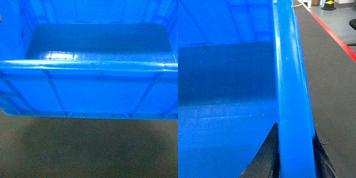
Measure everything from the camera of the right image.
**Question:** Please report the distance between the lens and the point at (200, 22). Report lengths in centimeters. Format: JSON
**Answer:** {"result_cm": 25.5}

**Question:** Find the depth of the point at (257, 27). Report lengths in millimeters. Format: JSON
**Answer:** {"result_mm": 257}

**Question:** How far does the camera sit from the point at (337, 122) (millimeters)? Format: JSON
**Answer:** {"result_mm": 377}

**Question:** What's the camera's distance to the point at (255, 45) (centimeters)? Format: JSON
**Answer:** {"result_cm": 28.5}

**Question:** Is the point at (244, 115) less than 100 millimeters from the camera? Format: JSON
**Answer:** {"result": false}

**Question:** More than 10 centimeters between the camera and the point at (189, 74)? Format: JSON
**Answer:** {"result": true}

